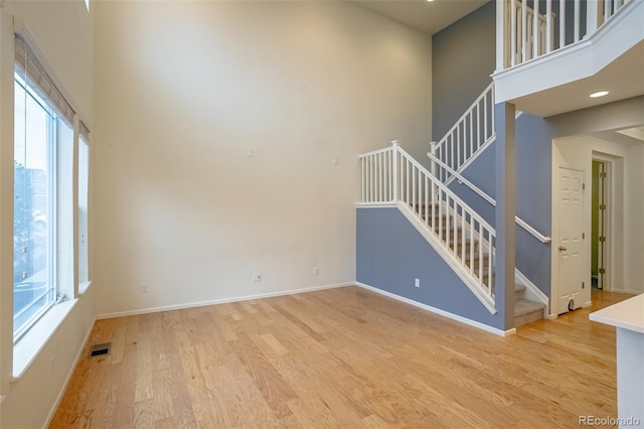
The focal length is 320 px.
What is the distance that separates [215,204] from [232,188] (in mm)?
338

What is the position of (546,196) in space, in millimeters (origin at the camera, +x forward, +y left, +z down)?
(3941, -2811, -220)

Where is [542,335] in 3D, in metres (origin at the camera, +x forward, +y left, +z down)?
(3.32, -2.32, 1.28)

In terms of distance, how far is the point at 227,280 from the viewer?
4.54 m

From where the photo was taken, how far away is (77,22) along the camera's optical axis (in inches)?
113

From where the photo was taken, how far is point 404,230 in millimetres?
4508

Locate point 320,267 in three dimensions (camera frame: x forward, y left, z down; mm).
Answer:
(5270, 25, 883)

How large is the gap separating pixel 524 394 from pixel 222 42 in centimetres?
523

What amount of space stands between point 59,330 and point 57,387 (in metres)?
0.37

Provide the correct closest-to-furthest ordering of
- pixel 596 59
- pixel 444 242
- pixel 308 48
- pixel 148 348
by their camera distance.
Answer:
pixel 596 59
pixel 148 348
pixel 444 242
pixel 308 48

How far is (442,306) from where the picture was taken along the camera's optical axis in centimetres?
395

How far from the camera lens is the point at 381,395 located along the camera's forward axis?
225 cm

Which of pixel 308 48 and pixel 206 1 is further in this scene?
pixel 308 48

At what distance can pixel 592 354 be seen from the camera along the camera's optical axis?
2850mm

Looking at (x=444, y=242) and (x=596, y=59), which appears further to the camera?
(x=444, y=242)

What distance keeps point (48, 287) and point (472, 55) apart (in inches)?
277

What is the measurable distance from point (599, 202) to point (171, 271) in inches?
271

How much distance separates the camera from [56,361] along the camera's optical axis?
217 cm

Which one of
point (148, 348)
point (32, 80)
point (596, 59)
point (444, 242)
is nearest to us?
point (32, 80)

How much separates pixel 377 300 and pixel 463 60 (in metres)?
4.85

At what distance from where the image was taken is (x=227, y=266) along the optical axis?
4539 millimetres

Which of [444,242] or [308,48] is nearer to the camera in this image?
[444,242]

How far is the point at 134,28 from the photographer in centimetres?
400
